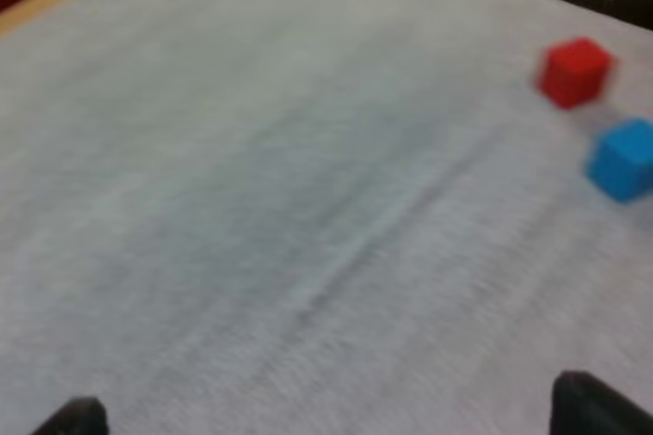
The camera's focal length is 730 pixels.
Prompt: With columns numbered from the right edge, is the column shift that would bring the blue cube at 620,169 to the centre positive or negative?
Response: positive

Prompt: To push the blue cube at 620,169 aside, should the gripper travel along the right or left part of the frame?
Response: right

Prompt: With a dark bar growing down from the image's top, would the blue cube at 620,169 stay uncovered longer than the red cube at 574,73?
Response: yes

Prompt: To shove the red cube at 574,73 toward the middle of the image, which side of it do you press on, right or left?
Response: right

Prompt: Turn the image a quarter turn counterclockwise. Which of the red cube at 574,73 or the blue cube at 620,169 would then be further left?
Response: the red cube

